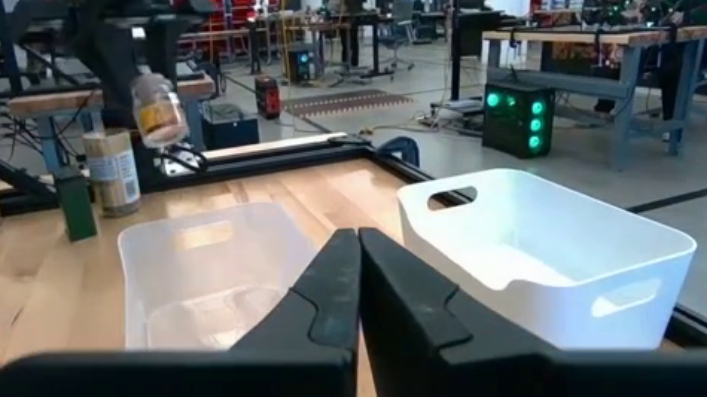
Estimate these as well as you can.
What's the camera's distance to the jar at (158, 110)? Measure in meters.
0.399

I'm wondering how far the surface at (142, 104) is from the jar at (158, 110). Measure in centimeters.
1.5

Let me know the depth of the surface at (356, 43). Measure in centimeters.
514.0

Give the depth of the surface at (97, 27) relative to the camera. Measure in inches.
14.5

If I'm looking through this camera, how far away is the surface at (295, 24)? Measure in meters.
4.915

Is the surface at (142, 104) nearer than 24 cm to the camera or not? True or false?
false

